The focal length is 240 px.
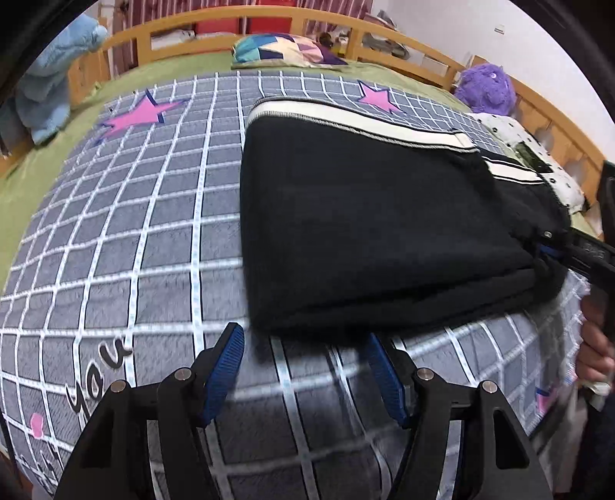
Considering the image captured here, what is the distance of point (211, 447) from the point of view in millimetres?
83

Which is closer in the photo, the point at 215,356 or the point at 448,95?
the point at 215,356

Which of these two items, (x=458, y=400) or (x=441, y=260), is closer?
(x=458, y=400)

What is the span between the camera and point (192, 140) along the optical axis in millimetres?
225

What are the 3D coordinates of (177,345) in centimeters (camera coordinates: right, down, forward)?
(-6.7, 4.2, 10.9)

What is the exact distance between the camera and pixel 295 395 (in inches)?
4.15

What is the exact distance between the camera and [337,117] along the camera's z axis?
0.653 feet

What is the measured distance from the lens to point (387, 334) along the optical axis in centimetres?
12.6

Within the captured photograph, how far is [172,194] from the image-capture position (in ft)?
0.56

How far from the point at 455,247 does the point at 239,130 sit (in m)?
0.26

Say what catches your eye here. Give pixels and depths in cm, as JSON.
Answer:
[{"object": "folded black pants", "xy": [368, 239], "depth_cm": 12.6}, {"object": "checked grey blanket", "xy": [127, 239], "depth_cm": 14.0}]

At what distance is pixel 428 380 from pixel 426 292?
63mm

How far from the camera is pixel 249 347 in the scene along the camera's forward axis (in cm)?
11.6

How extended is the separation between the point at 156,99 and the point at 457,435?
1.980 feet

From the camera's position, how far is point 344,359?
0.12 m

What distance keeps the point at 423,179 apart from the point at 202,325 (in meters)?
0.20

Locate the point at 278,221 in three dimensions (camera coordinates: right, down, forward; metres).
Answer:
(-0.014, -0.025, 0.128)

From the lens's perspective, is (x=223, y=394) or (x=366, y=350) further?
(x=366, y=350)
